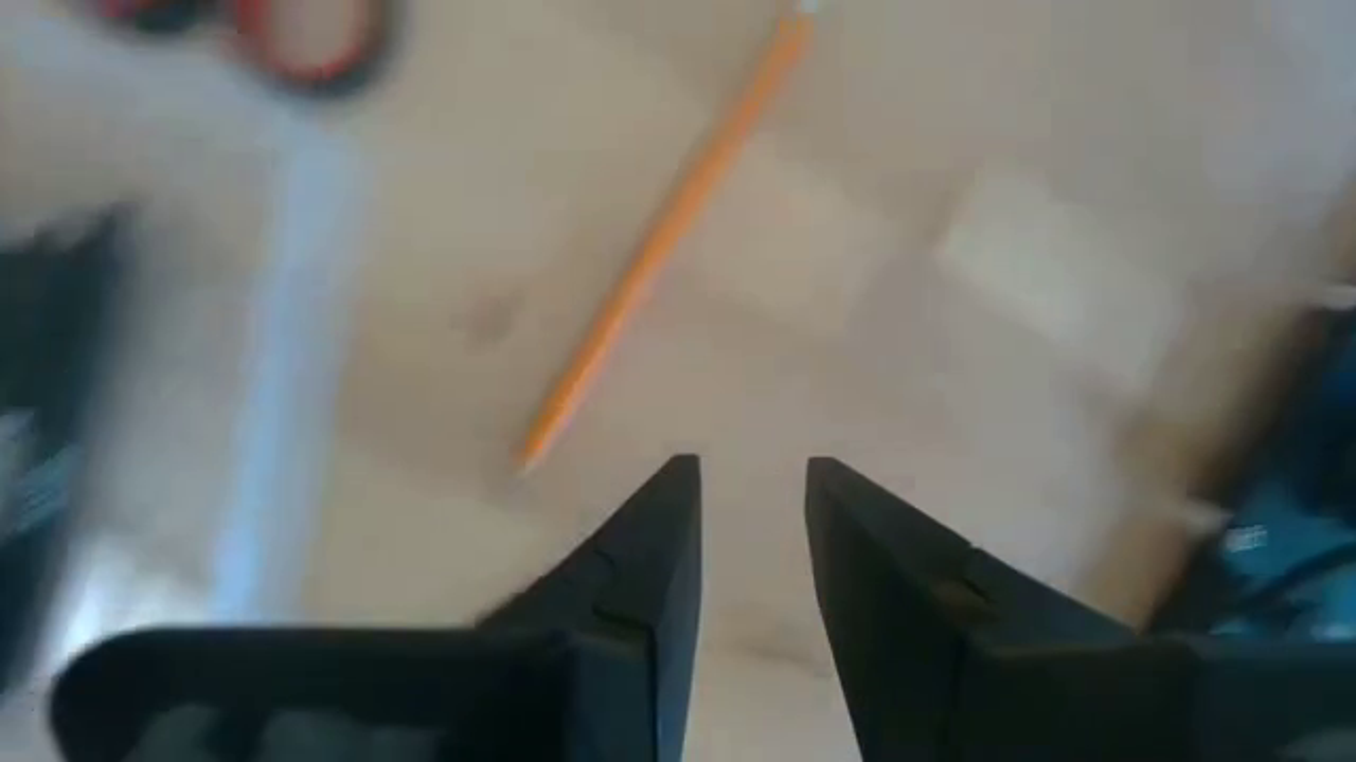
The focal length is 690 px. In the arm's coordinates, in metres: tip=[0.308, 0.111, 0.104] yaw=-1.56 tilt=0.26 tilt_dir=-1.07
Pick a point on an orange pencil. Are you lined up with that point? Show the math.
Orange pencil: at (704, 178)
Spot straight below the gripper: (631, 358)
Gap right in the image ≈ 0.023 m
Gap up in the image ≈ 0.055 m
Image right, in the arm's axes = (cos(yaw), sin(yaw)) = (cos(-1.56), sin(-1.56)) = (0.011, -1.000)
Image up, in the arm's axes = (-sin(yaw), cos(yaw)) = (1.000, 0.011)
Move = gap right · image right + gap up · image up = 0.023 · (0.011, -1.000) + 0.055 · (1.000, 0.011) = (0.055, -0.022) m
Target = tip + move = (0.308, 0.111) + (0.055, -0.022) = (0.363, 0.089) m
Length of the move = √(0.055² + (-0.022)²) = 0.059 m
Lined up (within 0.02 m)? 0.059 ≥ 0.02, so no
